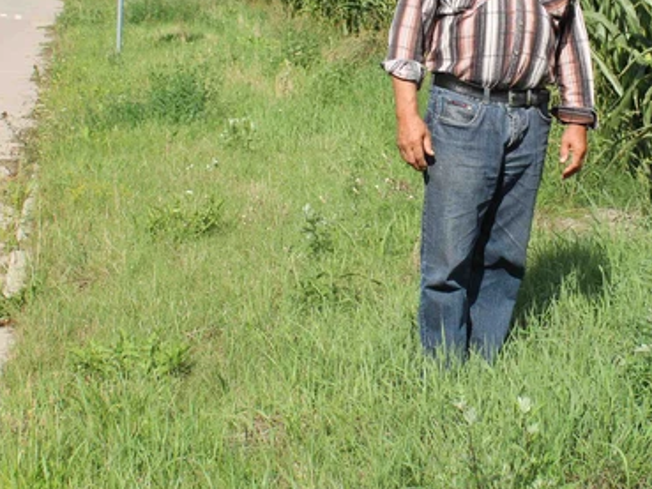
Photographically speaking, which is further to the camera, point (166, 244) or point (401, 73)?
point (166, 244)

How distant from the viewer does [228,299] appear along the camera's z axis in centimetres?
684

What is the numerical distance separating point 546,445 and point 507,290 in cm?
110

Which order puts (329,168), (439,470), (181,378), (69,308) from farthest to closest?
(329,168) > (69,308) > (181,378) > (439,470)

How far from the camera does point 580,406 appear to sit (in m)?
4.62

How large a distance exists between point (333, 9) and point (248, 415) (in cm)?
1856

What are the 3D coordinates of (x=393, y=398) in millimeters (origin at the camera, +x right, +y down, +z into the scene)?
(224, 508, 4979)

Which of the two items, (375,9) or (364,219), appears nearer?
(364,219)

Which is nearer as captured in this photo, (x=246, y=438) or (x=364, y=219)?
(x=246, y=438)

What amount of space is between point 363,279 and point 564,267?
918mm

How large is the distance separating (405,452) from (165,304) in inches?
102

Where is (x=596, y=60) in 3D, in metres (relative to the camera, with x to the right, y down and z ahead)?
(1.57, -1.07, 8.56)

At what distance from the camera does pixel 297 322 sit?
6201 millimetres

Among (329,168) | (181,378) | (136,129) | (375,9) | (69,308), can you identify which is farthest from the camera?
(375,9)

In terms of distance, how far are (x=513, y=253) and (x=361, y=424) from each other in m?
0.89

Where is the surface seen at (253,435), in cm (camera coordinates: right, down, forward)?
(-23, 62, 497)

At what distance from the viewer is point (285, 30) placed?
22.9 meters

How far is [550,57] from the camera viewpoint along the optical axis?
5.18 meters

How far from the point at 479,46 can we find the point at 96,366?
1973 mm

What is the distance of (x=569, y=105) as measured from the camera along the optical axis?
17.4 ft

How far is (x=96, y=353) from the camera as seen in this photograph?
5.86 meters

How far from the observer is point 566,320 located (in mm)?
5734

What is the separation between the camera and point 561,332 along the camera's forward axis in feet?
18.1
